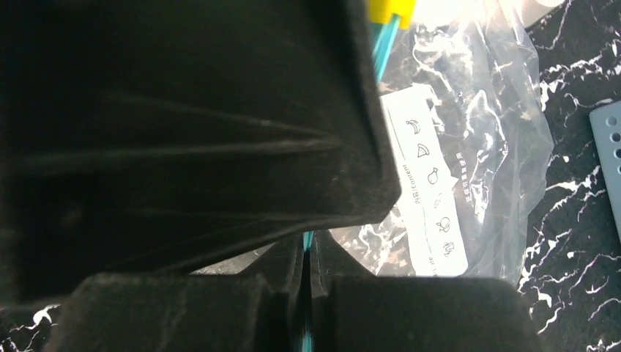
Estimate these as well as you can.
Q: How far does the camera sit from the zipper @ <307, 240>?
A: about 10.9 centimetres
